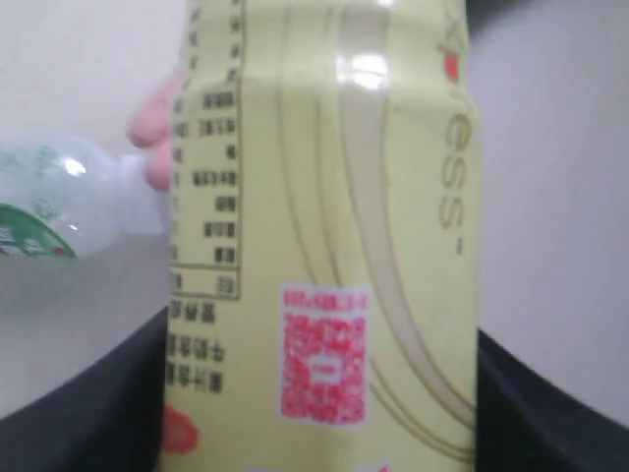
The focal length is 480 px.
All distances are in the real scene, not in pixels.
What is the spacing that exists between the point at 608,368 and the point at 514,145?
0.143m

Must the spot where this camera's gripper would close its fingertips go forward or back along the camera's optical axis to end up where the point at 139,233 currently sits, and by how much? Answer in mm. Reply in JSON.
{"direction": "forward", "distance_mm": 128}

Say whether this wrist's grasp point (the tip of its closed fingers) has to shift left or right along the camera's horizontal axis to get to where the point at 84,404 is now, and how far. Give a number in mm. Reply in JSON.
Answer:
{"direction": "left", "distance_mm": 34}

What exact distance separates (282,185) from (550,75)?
32.3 cm

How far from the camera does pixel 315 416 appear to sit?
0.062 meters

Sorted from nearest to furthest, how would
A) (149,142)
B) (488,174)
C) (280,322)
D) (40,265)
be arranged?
(280,322) < (149,142) < (40,265) < (488,174)

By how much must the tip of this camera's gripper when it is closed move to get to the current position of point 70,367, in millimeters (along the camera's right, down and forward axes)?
(-130, 49, 139)

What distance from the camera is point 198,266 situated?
0.072m

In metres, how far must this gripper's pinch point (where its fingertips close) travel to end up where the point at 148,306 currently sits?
0.178

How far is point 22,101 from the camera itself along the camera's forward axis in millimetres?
297

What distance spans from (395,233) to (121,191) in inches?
7.89

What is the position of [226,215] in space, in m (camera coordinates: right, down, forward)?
(-0.012, 0.000, 0.069)

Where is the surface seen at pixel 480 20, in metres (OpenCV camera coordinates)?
(0.115, -0.133, 0.336)

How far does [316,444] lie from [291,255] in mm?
24

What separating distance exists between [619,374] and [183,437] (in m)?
0.295

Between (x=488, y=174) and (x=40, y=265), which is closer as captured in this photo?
(x=40, y=265)

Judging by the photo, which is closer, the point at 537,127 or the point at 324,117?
the point at 324,117

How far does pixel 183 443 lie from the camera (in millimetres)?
71

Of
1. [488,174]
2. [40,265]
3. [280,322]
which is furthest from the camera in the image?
[488,174]

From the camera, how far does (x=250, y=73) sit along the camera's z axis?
70mm

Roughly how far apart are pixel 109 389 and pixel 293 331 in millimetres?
31

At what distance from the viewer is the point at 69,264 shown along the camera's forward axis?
27.3 centimetres

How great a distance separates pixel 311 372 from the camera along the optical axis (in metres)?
0.062

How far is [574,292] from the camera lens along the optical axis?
0.960 feet

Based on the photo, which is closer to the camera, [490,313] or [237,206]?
[237,206]

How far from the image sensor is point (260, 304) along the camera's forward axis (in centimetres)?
6.6

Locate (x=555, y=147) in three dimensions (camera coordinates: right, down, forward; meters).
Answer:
(0.157, -0.043, 0.316)
